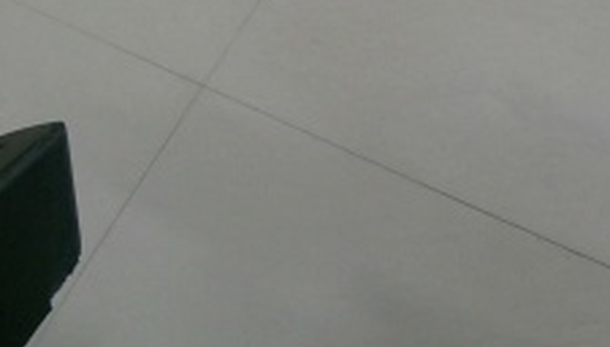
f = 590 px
1. distance from the spot at (x=494, y=191) to the spot at (x=145, y=93)? Give it in m.
It's about 0.116 m.
2. Tell me how far into the scene the spot at (x=256, y=23) sits, measured from the camera. Give it in m.
0.200 m, roughly.
3. In this picture, how far from the camera is the spot at (x=145, y=93)? Give it in m.
That's 0.197 m.
4. Could you tell me how far apart the spot at (x=85, y=60) and the spot at (x=256, y=23) really are? Give it in m.
Around 0.062 m.
5. Given 0.2 m, is the spot at (x=494, y=191) nearer the camera than that? Answer yes or no.
Yes
6. Let me check the distance from the spot at (x=101, y=258) to the spot at (x=508, y=33). Give it in m.
That's roughly 0.145 m.
7. Need depth of the spot at (x=101, y=258) from the camera. Give it in m.
I'd estimate 0.180 m.
8. does the camera sit more than 0.5 m from the spot at (x=508, y=33)
Answer yes or no.
No
